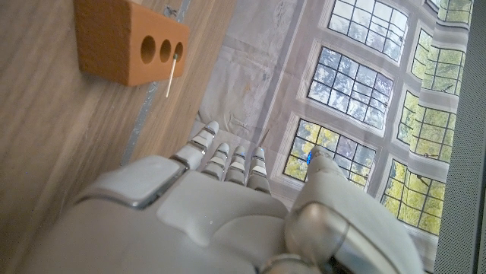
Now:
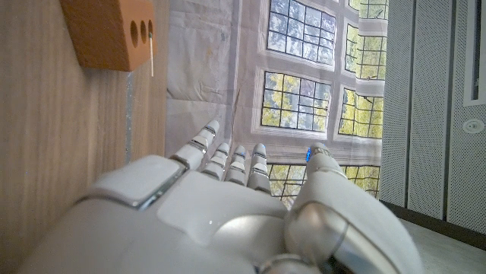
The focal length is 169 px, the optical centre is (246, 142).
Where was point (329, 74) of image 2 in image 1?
[376, 139]
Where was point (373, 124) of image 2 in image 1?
[427, 213]
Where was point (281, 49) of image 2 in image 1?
[323, 100]
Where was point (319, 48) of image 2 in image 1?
[368, 108]
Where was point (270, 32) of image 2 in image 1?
[314, 82]
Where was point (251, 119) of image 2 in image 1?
[274, 164]
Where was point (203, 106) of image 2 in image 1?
[227, 137]
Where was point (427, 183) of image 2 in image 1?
out of view
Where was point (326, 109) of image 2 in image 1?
[366, 177]
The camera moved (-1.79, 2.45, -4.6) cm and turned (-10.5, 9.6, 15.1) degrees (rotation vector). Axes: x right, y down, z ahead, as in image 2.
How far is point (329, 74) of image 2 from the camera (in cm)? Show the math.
In image 1: (376, 139)
Lens distortion: small, but non-square pixels can throw off triangulation
Depth by eye ≈ 63.0 cm
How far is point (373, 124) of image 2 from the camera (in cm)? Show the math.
In image 1: (427, 213)
Lens distortion: small, but non-square pixels can throw off triangulation
Depth by eye ≈ 74.6 cm
